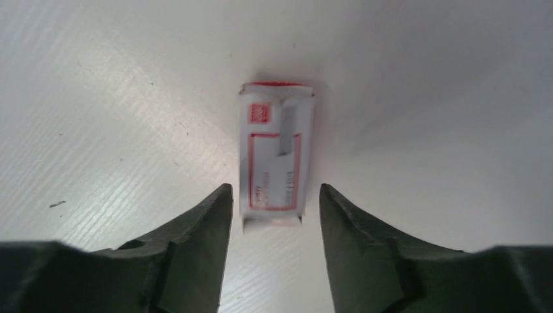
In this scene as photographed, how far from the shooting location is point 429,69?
0.142 metres

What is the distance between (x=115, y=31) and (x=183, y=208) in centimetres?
11.0

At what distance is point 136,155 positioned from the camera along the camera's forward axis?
0.171 metres

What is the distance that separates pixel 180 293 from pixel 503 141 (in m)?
0.181

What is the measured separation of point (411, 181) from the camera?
6.72 inches

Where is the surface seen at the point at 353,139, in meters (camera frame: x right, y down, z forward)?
(0.043, -0.010, 0.161)

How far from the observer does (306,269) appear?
0.206 metres

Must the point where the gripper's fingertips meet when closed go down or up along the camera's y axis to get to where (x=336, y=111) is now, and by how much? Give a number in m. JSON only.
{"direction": "up", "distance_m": 0.042}

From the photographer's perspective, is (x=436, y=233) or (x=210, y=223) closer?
(x=210, y=223)

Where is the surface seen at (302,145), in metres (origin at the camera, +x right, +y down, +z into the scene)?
(0.012, -0.006, 0.140)

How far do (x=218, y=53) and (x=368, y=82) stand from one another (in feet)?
0.259

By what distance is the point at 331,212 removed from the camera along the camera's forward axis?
0.363 feet

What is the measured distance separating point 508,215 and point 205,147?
196 mm

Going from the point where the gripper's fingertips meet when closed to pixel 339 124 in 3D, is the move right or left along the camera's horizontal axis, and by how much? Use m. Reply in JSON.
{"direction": "right", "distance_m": 0.036}

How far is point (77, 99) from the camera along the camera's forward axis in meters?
0.157

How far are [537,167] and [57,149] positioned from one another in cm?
28.9

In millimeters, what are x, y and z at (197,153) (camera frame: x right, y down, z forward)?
(-49, -2, 169)

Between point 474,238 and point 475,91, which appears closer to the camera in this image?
point 475,91

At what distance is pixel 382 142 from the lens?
6.32 inches

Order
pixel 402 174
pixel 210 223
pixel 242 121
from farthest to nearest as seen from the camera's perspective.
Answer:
pixel 402 174, pixel 242 121, pixel 210 223

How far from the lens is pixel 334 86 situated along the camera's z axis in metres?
0.148

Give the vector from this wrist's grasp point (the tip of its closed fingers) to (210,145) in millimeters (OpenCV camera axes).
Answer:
(-38, -24, 16)

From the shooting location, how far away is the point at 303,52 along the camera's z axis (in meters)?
0.141

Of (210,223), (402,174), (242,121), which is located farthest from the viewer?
(402,174)

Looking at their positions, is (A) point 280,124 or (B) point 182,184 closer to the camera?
(A) point 280,124

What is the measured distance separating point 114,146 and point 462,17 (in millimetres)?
200

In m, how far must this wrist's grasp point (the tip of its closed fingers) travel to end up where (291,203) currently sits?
0.012
